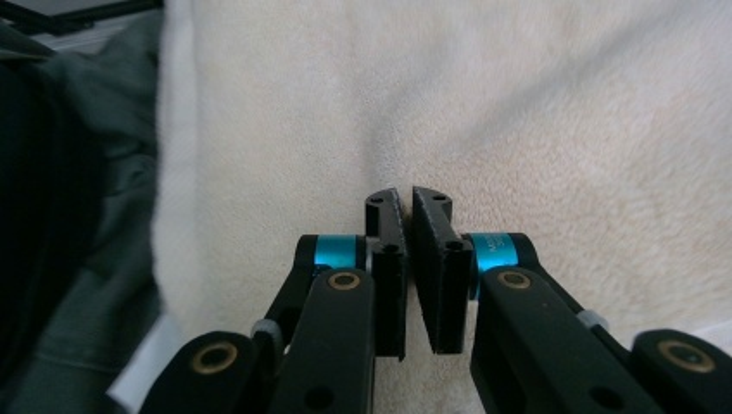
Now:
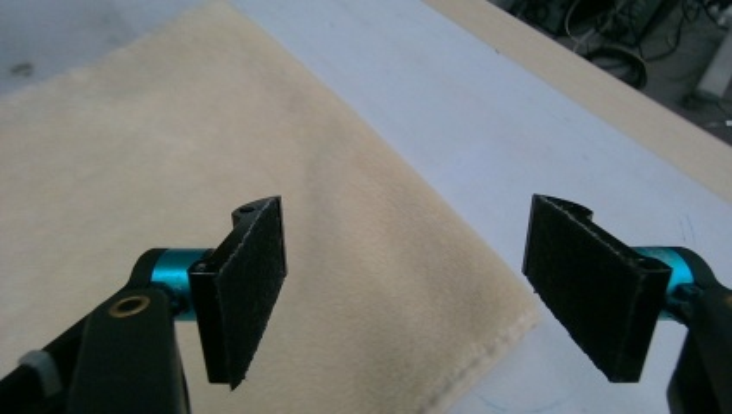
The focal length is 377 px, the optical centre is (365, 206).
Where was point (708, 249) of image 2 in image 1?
out of view
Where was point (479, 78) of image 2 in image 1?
out of view
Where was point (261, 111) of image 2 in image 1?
out of view
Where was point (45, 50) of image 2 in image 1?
out of view
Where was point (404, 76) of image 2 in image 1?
out of view
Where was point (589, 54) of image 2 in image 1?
out of view
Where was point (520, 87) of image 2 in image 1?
out of view
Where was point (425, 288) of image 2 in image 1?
out of view
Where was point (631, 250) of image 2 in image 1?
on the gripper
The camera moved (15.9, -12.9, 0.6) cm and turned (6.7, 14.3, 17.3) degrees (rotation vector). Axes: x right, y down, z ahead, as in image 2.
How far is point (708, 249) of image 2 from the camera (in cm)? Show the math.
Same point in image 1: out of view, so can't triangulate
Depth by eye: about 21.2 cm
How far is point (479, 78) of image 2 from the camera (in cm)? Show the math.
Same point in image 1: out of view, so can't triangulate
Depth by eye: about 29.5 cm
